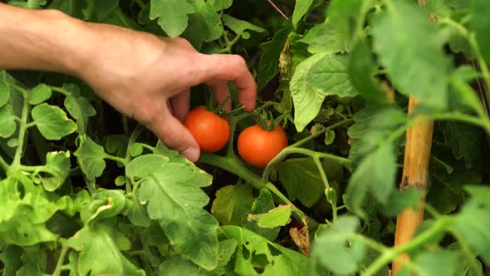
Am I right that the tomato stem at 248,177 is closer to the camera than the green leaf at 181,203, or not? Reply YES or NO.
NO.

Am I right that point 246,193 is closer to the camera than the hairy stem at 22,128, or not? Reply YES or NO.
NO.

Am I right that point 224,231 is closer to the camera than point 284,10, or not? Reply YES or NO.
YES.

